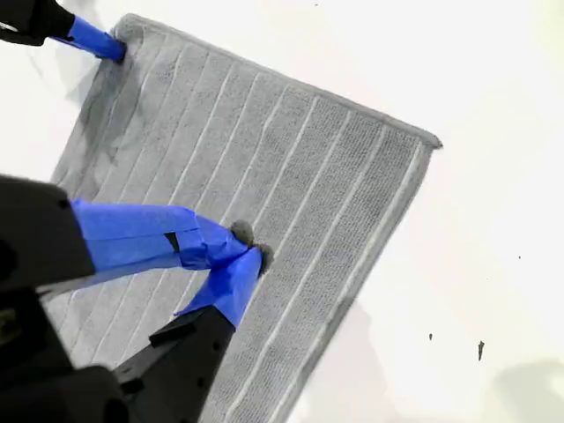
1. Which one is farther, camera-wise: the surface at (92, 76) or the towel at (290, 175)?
surface at (92, 76)
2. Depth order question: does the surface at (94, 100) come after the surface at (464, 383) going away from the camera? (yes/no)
Yes
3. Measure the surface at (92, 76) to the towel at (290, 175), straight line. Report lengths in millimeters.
210
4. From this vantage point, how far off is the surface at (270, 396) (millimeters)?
237
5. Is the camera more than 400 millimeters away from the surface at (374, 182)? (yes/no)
No
